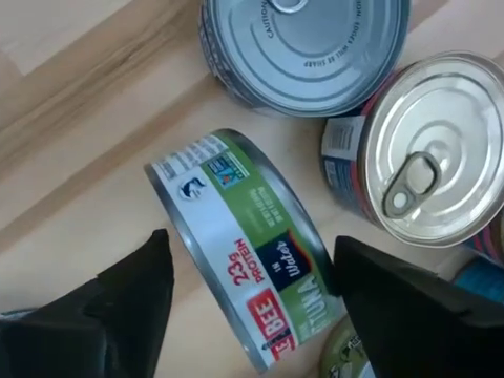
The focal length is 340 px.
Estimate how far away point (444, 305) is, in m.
0.062
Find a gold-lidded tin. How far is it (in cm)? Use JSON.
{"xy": [439, 137], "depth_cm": 14.9}
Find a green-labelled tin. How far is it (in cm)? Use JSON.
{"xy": [235, 236], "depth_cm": 8.9}
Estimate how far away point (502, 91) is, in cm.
15.1
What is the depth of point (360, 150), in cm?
14.2
